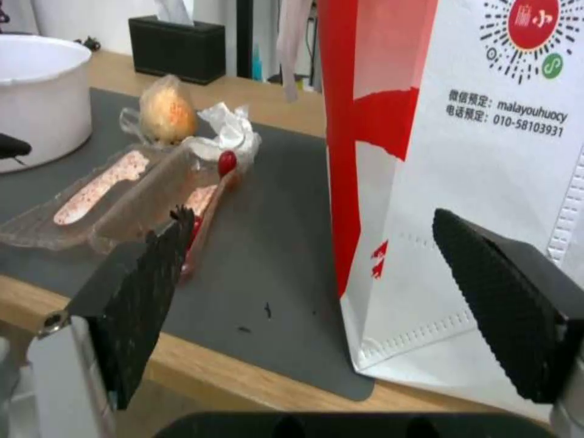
Input: Which is farther out, pixel (403, 139) or pixel (404, 315)?
a: pixel (404, 315) b: pixel (403, 139)
Output: a: pixel (404, 315)
Input: what depth is pixel (87, 302) at
a: 2.5 centimetres b: 7.3 centimetres c: 5.1 centimetres d: 3.6 centimetres
Output: b: 7.3 centimetres
Input: Range to pixel (486, 126)?
a: 16.2 centimetres b: 47.4 centimetres c: 27.7 centimetres d: 9.5 centimetres
Output: a: 16.2 centimetres
Input: Find the real distance, not the image one, between pixel (253, 344) and pixel (486, 126).
a: 9.9 centimetres b: 40.7 centimetres c: 4.9 centimetres d: 20.1 centimetres
Output: d: 20.1 centimetres
Input: How far from pixel (87, 302) is pixel (404, 315)?
a: 30.5 centimetres b: 48.2 centimetres c: 19.3 centimetres
Output: c: 19.3 centimetres
Input: How much more depth does pixel (79, 190) have than pixel (91, 347)?
a: 29.5 centimetres b: 52.1 centimetres
Output: a: 29.5 centimetres
Input: pixel (253, 344) further than 60 centimetres from cam
a: No b: Yes
Output: a: No
